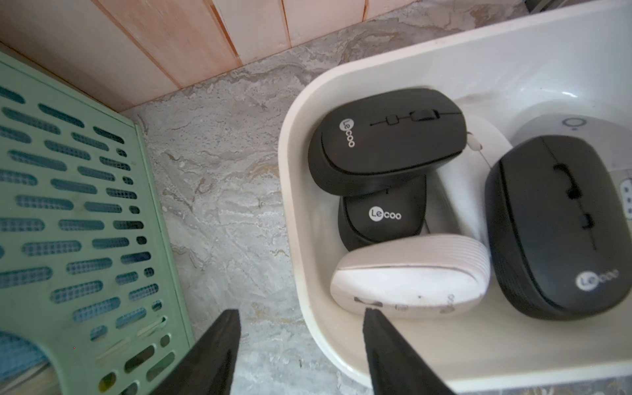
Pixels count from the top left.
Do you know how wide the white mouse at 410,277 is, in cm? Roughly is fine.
Around 5 centimeters.
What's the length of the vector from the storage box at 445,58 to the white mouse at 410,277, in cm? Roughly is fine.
Around 12 centimeters.
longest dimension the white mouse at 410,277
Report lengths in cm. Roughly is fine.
Around 9 centimeters.
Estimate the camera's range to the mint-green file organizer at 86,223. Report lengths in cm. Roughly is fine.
Around 14 centimeters.
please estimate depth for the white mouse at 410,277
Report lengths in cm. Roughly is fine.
Around 12 centimeters.
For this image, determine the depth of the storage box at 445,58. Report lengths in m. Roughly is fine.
Around 0.13 meters.
